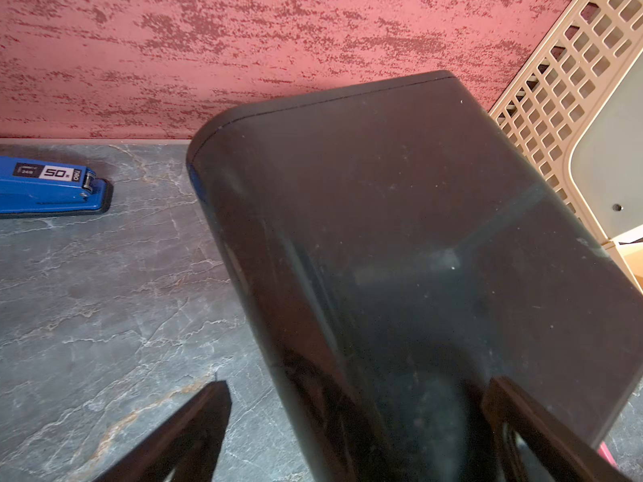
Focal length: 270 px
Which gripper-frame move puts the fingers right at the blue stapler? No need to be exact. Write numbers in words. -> Left two hundred eighty-one millimetres, up ten millimetres, forward one hundred seventy-one millimetres
